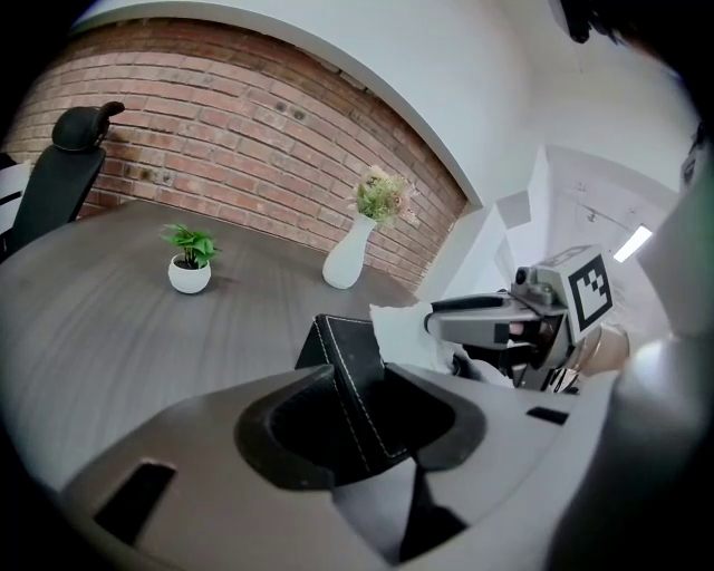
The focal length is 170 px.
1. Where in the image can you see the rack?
The camera can't see the rack from here.
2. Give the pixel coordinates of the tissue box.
x=341, y=346
